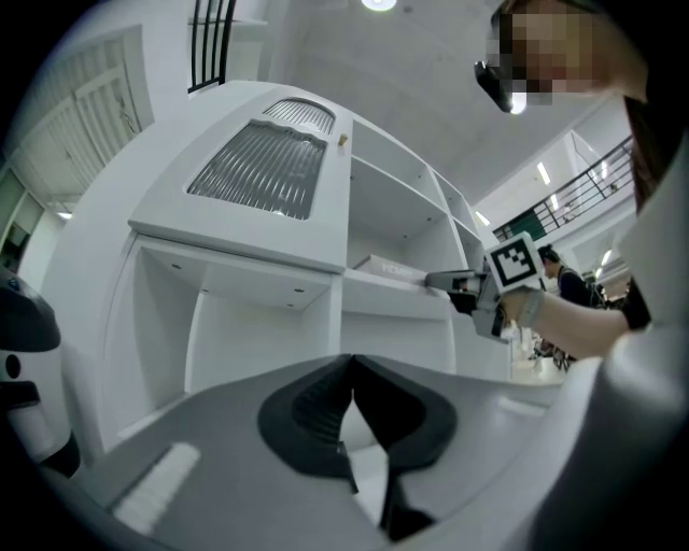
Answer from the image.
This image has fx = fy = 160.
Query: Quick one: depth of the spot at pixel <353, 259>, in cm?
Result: 57.5 centimetres.
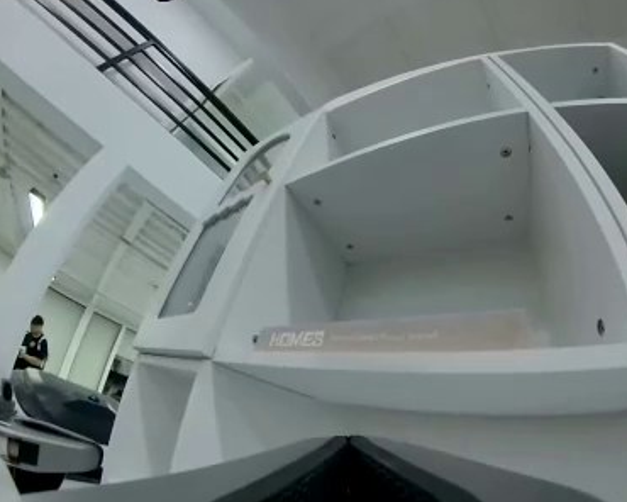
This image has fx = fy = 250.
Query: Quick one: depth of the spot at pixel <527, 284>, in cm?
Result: 35.7 centimetres.
